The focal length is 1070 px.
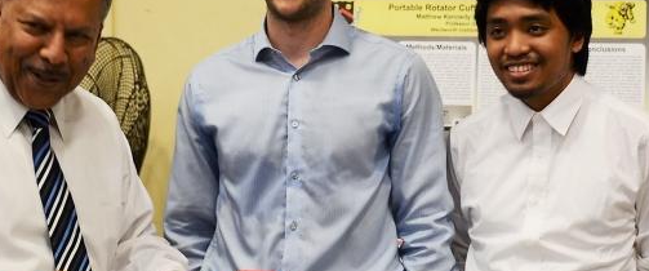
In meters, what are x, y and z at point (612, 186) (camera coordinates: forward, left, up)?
(2.02, -0.55, -0.10)

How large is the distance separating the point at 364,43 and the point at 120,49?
128 centimetres

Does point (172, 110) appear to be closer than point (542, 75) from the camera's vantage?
No

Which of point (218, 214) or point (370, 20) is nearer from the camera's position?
point (218, 214)

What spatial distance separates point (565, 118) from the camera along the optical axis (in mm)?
2076

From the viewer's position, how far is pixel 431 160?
2.16m

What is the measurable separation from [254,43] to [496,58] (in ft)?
1.69

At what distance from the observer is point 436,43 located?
287 centimetres

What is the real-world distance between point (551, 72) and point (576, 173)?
20 cm

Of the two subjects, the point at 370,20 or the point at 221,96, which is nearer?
the point at 221,96

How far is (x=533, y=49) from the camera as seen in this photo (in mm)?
2055

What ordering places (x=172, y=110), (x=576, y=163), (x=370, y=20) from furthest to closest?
(x=172, y=110) → (x=370, y=20) → (x=576, y=163)

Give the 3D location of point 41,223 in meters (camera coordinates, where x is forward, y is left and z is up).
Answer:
(1.67, 0.44, -0.14)

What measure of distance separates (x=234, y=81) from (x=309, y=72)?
160mm

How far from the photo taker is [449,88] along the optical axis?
9.35ft

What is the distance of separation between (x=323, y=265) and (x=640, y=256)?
63 cm

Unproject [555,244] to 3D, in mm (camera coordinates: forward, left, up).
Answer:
(2007, -435, -205)

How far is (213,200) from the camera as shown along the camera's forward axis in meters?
2.27

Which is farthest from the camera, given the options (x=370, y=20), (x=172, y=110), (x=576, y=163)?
(x=172, y=110)

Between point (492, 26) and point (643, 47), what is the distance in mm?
805

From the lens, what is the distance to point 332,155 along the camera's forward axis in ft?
7.03

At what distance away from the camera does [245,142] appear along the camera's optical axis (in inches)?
85.4

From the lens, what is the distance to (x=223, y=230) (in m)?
2.19
